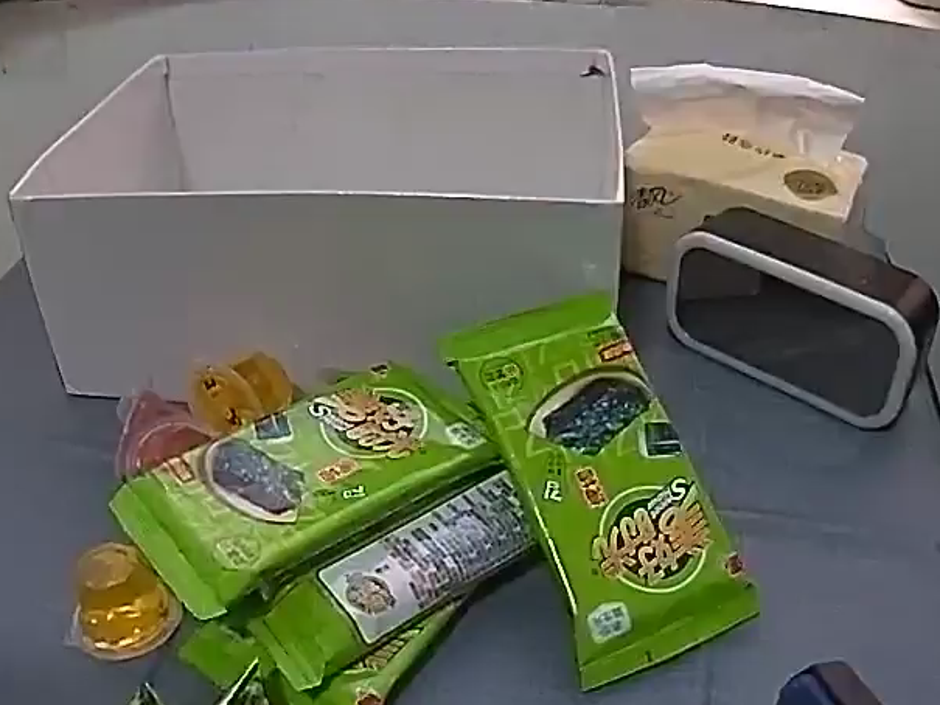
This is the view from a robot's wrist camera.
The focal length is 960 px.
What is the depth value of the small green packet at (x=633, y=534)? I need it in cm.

It's about 34.8 cm away.

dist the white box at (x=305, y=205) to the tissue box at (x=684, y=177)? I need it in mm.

Roughly 223 mm in a straight line.

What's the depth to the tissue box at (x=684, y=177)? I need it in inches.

19.4 in or so.

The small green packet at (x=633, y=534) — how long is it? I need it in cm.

Somewhere around 14.8 cm.

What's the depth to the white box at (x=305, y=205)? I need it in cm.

The depth is 40.2 cm.

